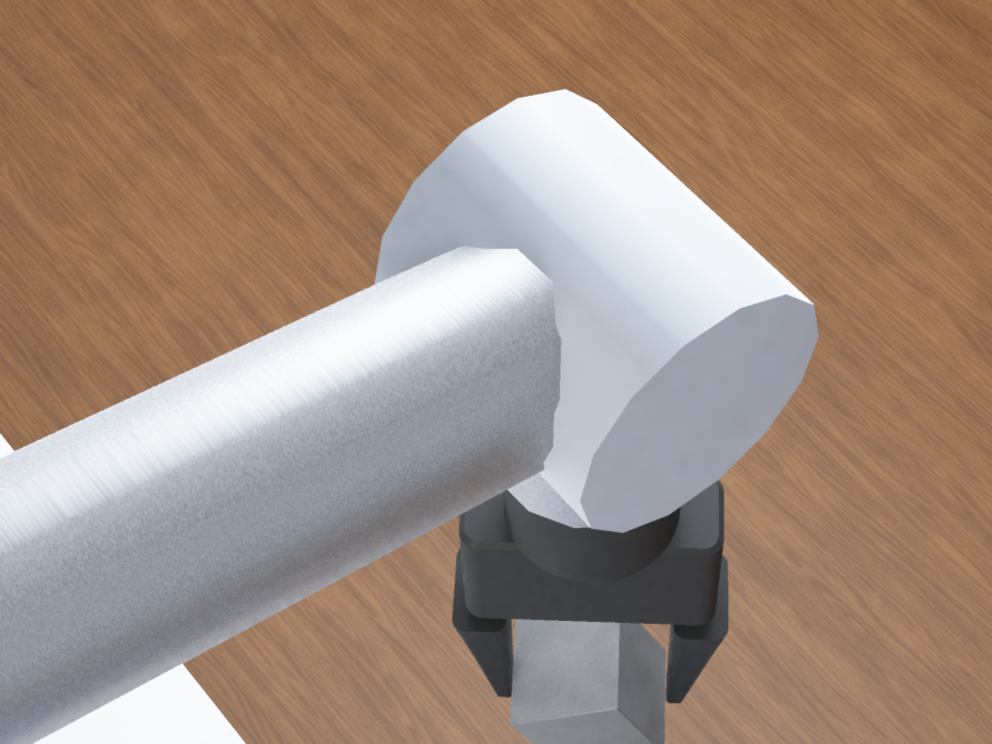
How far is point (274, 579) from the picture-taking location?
0.56m

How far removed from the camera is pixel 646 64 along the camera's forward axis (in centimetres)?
244.3

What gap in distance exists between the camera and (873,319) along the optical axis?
2240mm

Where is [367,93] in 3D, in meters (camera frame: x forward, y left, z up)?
(2.423, 0.140, 0.305)

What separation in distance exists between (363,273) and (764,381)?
1662 millimetres

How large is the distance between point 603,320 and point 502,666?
268mm

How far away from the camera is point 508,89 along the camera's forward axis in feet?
7.95

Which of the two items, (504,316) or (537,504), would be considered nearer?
(504,316)

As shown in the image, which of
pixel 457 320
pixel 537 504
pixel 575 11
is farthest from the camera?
pixel 575 11

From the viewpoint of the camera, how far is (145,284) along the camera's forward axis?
2.28 m

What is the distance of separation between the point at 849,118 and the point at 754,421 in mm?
1793

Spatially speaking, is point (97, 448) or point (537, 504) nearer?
point (97, 448)

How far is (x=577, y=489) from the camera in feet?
1.99

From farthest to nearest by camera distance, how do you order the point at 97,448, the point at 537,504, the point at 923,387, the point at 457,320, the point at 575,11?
1. the point at 575,11
2. the point at 923,387
3. the point at 537,504
4. the point at 457,320
5. the point at 97,448

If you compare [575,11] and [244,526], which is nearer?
[244,526]

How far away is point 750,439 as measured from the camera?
0.66m

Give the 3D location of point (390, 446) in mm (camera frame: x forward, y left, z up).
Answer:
(573, 27, -19)

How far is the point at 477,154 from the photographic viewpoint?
62.5 centimetres

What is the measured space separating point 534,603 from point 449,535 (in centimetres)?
133.3

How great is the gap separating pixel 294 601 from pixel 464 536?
16.5 cm

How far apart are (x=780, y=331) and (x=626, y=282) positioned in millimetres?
51

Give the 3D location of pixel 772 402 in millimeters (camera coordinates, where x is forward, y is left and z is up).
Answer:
(650, -81, -9)

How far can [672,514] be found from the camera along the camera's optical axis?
0.72m
